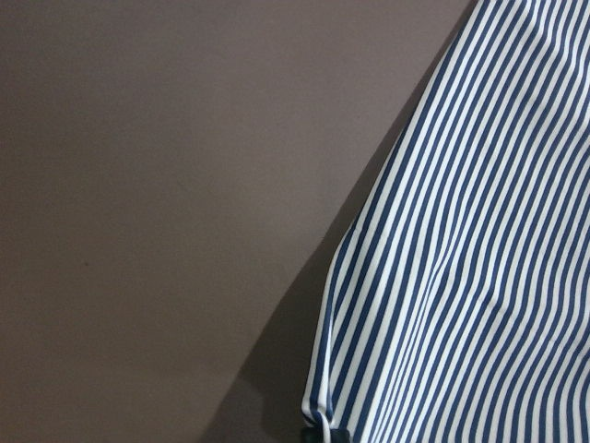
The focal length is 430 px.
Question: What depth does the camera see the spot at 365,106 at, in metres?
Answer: 0.217 m

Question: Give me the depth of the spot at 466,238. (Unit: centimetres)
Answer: 21.6 cm

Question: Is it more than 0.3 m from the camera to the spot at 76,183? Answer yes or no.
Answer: no

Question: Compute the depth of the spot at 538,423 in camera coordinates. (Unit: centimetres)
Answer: 21.1 cm

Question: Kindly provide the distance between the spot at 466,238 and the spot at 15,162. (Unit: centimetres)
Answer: 21.2 cm

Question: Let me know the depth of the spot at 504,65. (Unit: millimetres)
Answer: 233 mm

